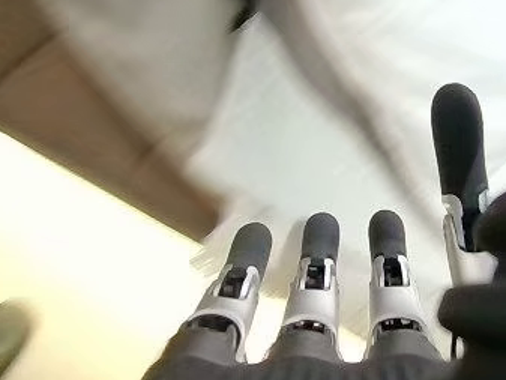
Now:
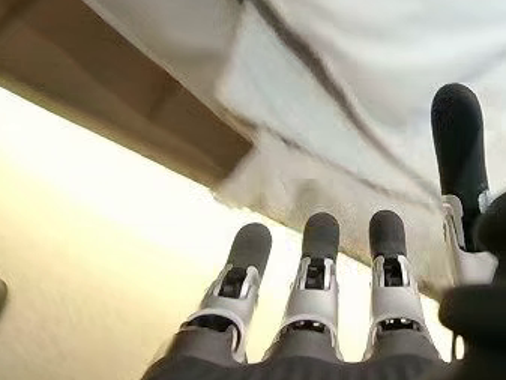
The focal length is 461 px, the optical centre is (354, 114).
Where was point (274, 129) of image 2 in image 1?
[254, 188]
